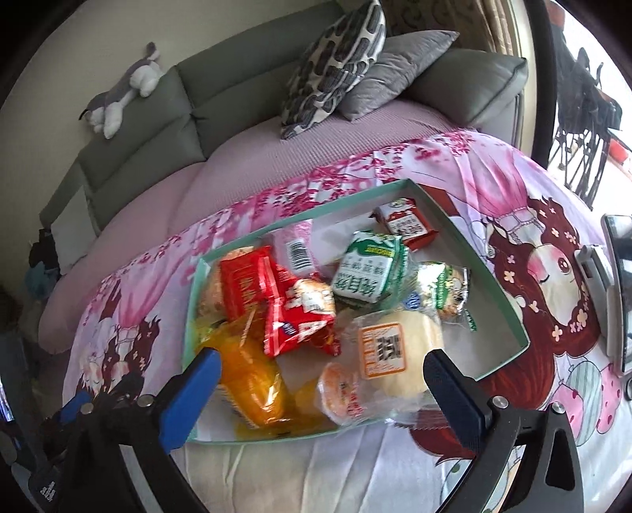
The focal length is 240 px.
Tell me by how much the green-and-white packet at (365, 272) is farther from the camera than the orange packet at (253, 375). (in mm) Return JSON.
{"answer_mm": 30}
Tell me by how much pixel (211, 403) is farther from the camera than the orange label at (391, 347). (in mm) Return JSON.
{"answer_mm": 75}
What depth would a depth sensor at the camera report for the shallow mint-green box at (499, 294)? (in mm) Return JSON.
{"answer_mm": 158}
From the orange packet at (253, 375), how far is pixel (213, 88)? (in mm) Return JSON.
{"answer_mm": 1113}
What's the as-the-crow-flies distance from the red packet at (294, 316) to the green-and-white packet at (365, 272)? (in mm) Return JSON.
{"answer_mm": 65}
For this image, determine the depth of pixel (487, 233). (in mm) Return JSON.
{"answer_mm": 221}
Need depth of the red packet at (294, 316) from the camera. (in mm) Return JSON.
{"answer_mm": 158}
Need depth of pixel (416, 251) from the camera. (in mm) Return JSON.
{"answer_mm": 234}
